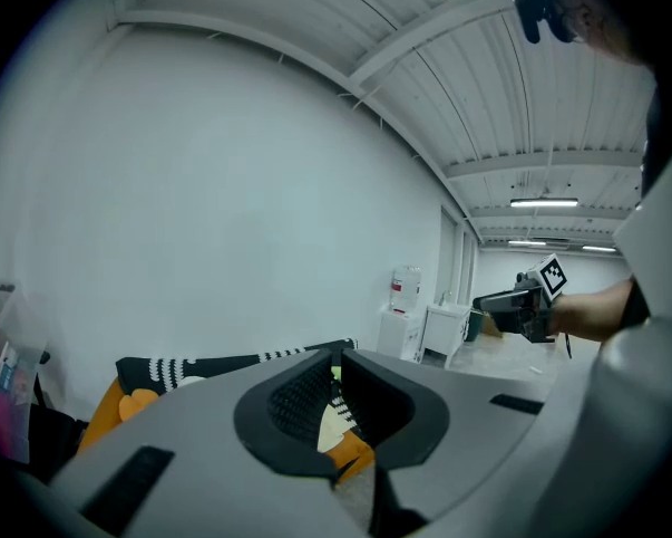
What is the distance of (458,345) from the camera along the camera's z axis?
6.742 ft

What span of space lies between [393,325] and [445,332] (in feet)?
3.431

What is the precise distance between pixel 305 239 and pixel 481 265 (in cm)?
554.1

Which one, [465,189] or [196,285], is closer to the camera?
[196,285]

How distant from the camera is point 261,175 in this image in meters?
0.864

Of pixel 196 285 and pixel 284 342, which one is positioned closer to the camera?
pixel 196 285

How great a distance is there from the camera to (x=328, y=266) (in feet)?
3.825

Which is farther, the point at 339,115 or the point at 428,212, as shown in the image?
the point at 428,212

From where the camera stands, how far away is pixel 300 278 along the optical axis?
3.444 ft

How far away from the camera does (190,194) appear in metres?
0.654

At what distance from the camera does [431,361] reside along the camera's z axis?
2076mm

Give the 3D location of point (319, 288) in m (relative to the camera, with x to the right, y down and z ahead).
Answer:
(-0.113, 0.133, 1.134)

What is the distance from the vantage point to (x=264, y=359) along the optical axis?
2.892 ft

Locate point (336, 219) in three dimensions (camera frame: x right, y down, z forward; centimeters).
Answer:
(0.0, -36.0, 118.6)

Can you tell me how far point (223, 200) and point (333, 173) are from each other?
0.787 m

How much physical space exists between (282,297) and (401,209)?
4.876 feet

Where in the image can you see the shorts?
[333, 428]

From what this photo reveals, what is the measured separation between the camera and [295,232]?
3.336 feet
